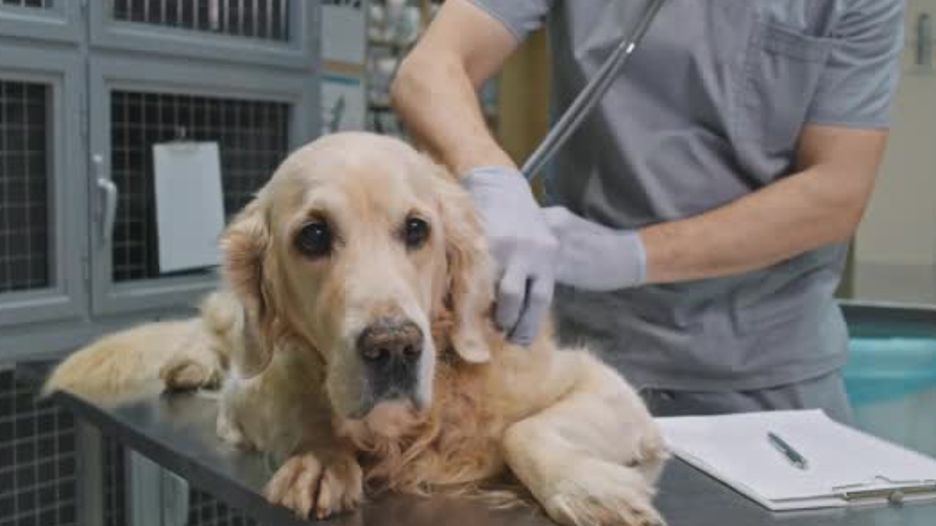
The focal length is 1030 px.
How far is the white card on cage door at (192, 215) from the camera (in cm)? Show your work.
Edge pixels: (185, 141), (192, 270)
Real size ≈ 31.5 cm
Size in pixels = √((192 - 185)² + (270 - 141)²) = 129 px
Depth = focal length × real size / size in pixels = 1030 × 31.5 / 129 = 251.5 cm
